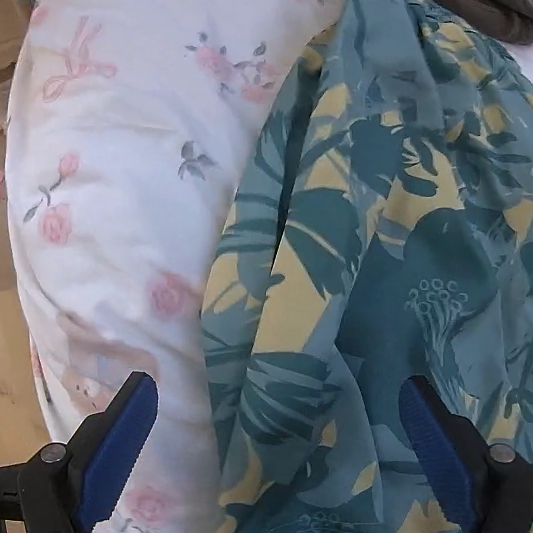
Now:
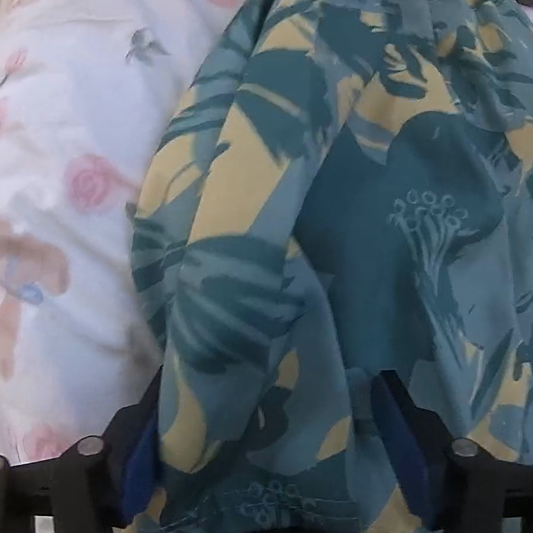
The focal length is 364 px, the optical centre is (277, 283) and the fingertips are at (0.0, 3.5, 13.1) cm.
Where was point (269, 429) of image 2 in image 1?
[314, 476]
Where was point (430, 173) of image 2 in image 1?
[438, 261]
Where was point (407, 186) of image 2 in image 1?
[420, 275]
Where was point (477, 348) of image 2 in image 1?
[474, 398]
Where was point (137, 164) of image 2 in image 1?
[199, 272]
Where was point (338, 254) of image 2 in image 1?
[365, 340]
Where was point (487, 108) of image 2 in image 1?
[489, 189]
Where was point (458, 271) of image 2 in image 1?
[460, 341]
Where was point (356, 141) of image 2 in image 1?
[379, 241]
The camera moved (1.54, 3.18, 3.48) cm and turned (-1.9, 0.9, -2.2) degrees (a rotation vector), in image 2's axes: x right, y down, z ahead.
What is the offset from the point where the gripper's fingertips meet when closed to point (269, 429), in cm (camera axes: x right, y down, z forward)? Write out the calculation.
Same point in image 1: (314, 476)
Lens distortion: too large to triangulate
Depth ≈ 10.2 cm
Right of the camera ≈ -0.2 cm
Down from the camera ≈ 4.3 cm
From the fingertips = (right, down, depth) - fingertips = (-0.2, 4.3, 10.2) - (0.0, 3.5, 13.1) = (-0.2, 0.8, -2.9) cm
Between the fingers? maybe
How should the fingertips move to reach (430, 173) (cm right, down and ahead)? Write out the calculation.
Same point in image 1: (438, 261)
Lens distortion: too large to triangulate
Depth ≈ 12.8 cm
Right of the camera ≈ 5.9 cm
Down from the camera ≈ -4.3 cm
From the fingertips = (right, down, depth) - fingertips = (5.9, -4.3, 12.8) - (0.0, 3.5, 13.1) = (5.9, -7.8, -0.3) cm
Between the fingers? no
